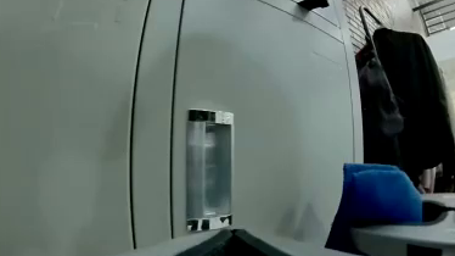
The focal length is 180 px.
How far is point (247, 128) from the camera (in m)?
0.177
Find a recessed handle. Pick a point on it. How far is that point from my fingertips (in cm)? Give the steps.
Where the fingertips would meet: at (247, 230), depth ≈ 11.0 cm
Recessed handle: at (208, 168), depth ≈ 15.9 cm
Ahead = object depth − fingertip depth = 15.9 − 11.0 = 4.9 cm
Right of the fingertips ≈ -3.1 cm
Down from the fingertips ≈ -3.3 cm
Distance = √(ahead² + right² + down²) = √(4.9² + (-3.1)² + (-3.3)²) = 6.7 cm
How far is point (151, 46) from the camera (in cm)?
13.9
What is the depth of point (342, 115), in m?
0.245
